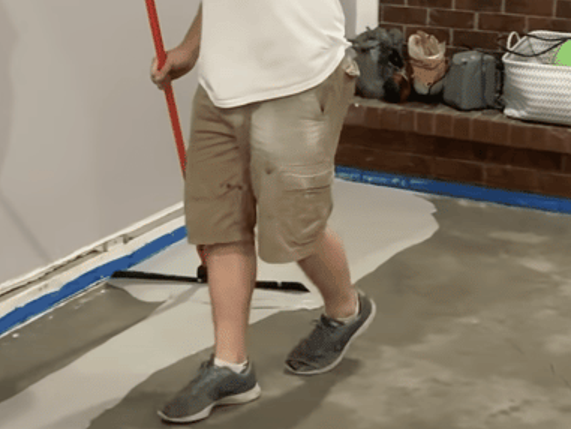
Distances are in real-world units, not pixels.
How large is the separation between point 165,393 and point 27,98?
0.85 metres

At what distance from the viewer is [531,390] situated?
298 cm

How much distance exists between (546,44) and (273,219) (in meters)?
2.08

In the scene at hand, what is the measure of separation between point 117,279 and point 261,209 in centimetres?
107

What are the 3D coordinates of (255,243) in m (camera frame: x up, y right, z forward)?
(-0.07, -0.07, 3.09)

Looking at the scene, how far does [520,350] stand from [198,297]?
2.85 ft

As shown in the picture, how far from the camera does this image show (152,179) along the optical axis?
12.7 ft

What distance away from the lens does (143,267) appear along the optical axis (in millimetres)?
3809

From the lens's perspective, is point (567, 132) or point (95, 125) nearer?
point (95, 125)

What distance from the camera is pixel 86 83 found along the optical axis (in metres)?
3.52

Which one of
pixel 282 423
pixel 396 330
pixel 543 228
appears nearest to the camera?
pixel 282 423

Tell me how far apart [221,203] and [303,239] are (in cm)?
19

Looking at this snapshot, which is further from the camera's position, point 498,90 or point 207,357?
point 498,90

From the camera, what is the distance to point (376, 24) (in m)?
5.04

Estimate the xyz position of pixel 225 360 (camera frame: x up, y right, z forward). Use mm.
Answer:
(-311, -128, 2850)

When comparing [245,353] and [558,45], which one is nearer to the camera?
[245,353]

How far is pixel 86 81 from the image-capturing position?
352cm

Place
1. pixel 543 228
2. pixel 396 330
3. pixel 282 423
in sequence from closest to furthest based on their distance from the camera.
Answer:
1. pixel 282 423
2. pixel 396 330
3. pixel 543 228

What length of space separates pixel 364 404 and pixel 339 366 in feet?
0.69

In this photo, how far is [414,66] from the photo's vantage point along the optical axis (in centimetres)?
460

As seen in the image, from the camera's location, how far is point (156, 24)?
287cm

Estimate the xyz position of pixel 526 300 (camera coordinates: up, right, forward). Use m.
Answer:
(-0.23, 0.64, 3.53)

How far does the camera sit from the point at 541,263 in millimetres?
3825
